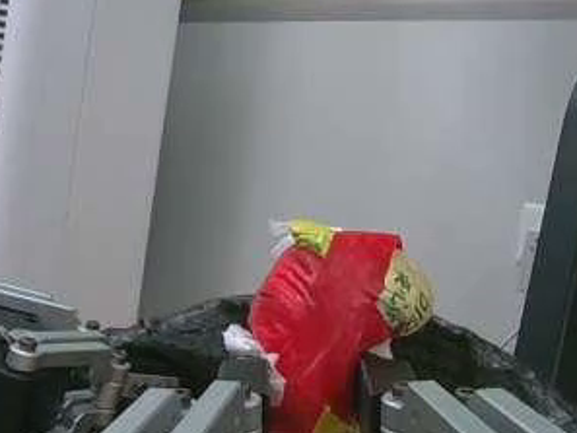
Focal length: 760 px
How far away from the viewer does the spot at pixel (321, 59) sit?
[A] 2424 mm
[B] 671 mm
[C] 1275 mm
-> C
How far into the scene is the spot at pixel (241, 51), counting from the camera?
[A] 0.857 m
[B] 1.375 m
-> B
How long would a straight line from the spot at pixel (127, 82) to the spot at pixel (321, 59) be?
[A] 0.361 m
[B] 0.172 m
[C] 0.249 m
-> A
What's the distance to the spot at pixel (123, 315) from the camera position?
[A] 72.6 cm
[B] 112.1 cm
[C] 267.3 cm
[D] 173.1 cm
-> B
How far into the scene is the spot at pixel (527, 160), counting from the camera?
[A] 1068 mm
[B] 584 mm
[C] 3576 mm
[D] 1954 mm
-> A
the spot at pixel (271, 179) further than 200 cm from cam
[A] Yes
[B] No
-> B
